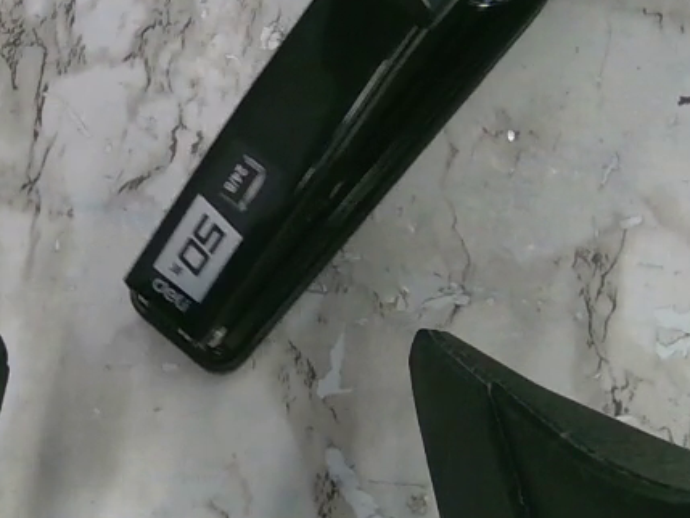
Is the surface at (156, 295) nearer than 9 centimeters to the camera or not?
no
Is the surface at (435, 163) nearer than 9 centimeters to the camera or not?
no
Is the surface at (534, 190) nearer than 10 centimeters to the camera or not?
no
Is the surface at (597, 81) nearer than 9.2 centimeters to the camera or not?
no
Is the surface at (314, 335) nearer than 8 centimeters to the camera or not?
no
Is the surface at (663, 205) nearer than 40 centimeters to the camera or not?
yes
